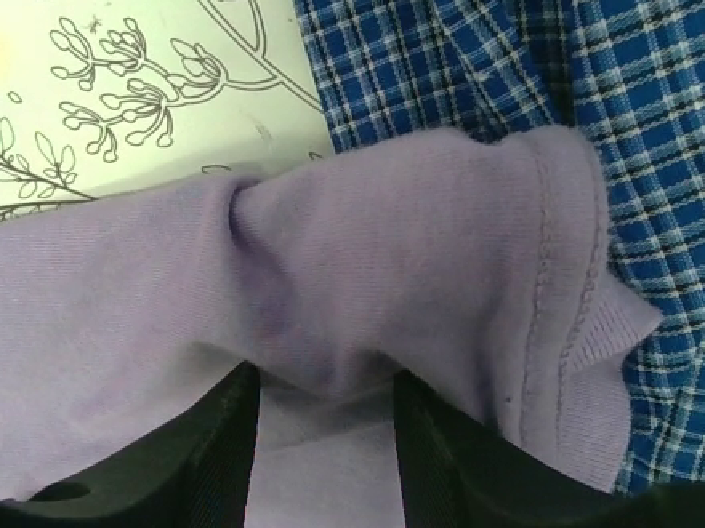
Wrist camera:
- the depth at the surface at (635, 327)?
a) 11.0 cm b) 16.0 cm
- a
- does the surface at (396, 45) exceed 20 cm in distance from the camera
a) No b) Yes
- a
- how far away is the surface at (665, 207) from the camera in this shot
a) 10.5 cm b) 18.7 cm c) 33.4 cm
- a
